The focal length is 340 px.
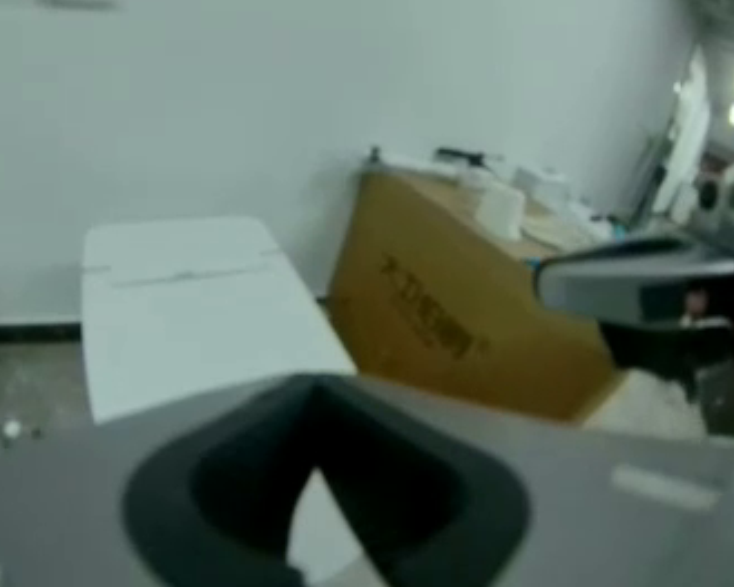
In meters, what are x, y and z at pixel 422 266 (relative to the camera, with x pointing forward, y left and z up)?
(0.825, -0.136, 0.063)

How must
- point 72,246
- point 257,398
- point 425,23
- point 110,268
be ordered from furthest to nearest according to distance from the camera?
point 425,23 → point 72,246 → point 110,268 → point 257,398

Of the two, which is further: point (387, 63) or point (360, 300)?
point (360, 300)

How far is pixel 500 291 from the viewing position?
2.194 feet

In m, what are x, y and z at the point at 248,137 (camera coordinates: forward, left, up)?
(0.704, 0.279, 0.368)

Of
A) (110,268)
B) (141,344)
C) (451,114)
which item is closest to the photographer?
(141,344)

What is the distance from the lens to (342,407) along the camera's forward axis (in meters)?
0.101

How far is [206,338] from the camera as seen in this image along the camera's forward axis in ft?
1.580

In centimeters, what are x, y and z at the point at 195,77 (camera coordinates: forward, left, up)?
(54.3, 35.5, 44.6)

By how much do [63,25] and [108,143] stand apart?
0.265 m

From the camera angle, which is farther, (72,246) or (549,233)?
(549,233)

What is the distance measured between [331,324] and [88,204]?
0.859 metres

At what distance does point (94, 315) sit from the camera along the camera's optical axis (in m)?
0.415

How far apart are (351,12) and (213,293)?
71.2 centimetres

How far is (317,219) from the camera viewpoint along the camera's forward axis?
0.997 metres

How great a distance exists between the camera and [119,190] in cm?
61.3

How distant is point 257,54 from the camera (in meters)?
0.580

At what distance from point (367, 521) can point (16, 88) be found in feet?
2.737

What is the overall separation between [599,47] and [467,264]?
1525 millimetres

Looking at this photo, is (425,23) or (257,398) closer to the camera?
(257,398)

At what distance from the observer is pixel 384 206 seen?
2.967 feet

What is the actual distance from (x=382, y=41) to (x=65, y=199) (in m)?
0.884

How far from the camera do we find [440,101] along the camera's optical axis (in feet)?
3.095
